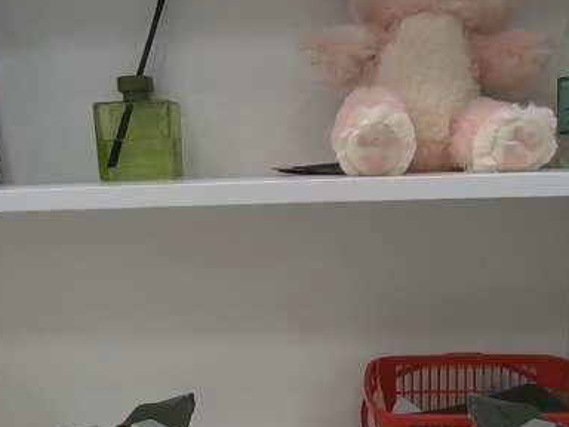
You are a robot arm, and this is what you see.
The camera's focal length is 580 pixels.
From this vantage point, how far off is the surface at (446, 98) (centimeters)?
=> Somewhere near 55.3 centimeters.
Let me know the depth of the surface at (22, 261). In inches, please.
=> 29.9 inches.
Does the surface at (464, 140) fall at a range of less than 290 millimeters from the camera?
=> no
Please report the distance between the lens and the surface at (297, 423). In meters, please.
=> Approximately 0.735 meters.
